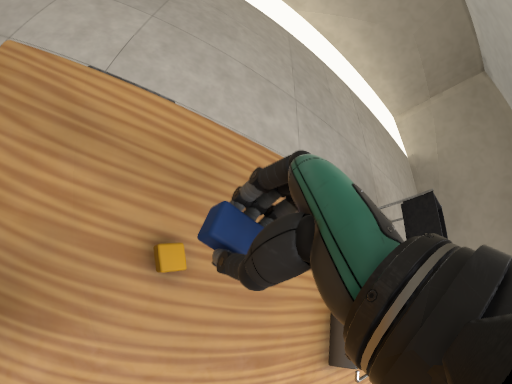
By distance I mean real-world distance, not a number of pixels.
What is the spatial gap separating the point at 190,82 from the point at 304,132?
4.282 ft

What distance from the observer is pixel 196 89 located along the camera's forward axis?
1614 millimetres

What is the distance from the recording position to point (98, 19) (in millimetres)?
1179

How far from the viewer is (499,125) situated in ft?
12.648

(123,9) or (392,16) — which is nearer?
(123,9)

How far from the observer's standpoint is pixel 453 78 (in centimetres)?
499.9

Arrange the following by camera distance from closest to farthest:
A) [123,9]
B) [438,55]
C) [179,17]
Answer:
[123,9]
[179,17]
[438,55]

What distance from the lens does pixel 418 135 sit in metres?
6.214

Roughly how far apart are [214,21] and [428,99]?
7.665m

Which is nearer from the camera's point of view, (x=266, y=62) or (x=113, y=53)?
(x=113, y=53)

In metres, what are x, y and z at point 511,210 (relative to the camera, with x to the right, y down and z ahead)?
(6.491, 0.470, 3.314)

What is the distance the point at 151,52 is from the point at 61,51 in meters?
0.700

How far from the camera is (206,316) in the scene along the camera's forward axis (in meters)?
0.324

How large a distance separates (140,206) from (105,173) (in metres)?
0.074

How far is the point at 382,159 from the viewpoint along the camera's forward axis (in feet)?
13.486

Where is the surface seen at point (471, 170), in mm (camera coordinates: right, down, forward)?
(6045, -603, 4532)

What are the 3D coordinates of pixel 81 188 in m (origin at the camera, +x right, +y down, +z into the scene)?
(-0.246, -0.005, 0.264)

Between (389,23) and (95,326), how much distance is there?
691.7 cm

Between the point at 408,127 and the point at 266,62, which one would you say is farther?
the point at 408,127

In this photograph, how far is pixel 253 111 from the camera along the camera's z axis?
1.954 m

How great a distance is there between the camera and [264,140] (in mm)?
1918

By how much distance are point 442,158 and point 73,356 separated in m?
7.914

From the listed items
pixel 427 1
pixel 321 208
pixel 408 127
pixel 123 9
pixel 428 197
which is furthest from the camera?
pixel 408 127
